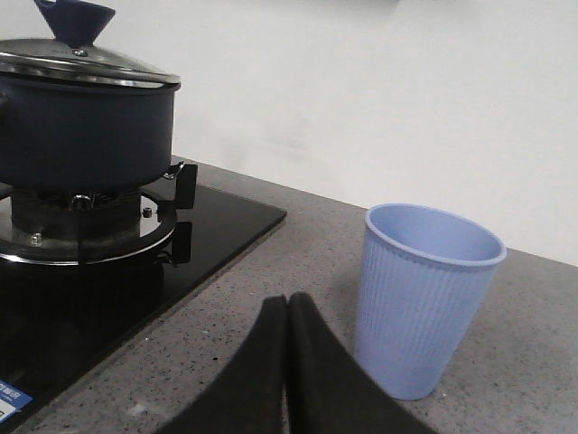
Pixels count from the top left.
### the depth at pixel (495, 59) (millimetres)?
510 millimeters or so.

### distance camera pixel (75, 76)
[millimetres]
Looks like 308 millimeters.

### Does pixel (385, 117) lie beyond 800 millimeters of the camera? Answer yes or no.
No.

